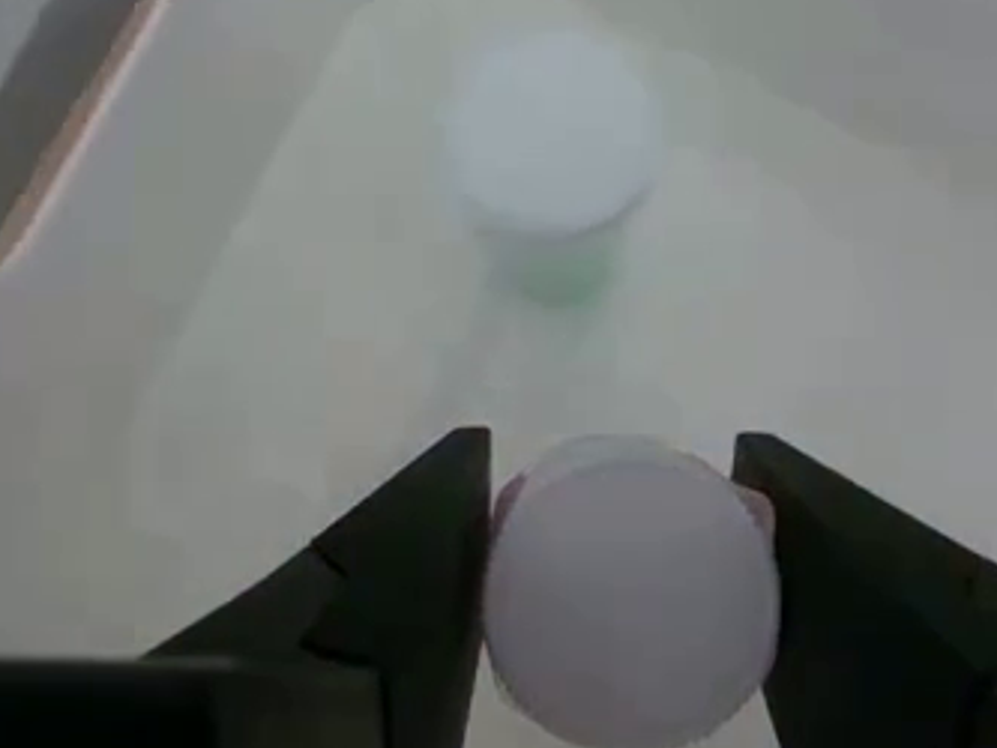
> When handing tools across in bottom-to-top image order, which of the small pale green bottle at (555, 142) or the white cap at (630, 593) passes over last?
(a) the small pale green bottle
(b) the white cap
(a) the small pale green bottle
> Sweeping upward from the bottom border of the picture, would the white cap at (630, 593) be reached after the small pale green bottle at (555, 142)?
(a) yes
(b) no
(b) no
